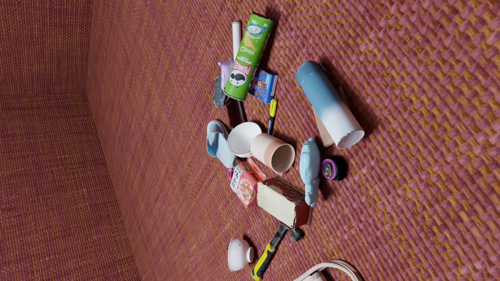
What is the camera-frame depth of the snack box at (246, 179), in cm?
115.7
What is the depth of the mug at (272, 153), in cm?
100.3
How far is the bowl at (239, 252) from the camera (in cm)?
121.1
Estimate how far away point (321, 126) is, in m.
0.823
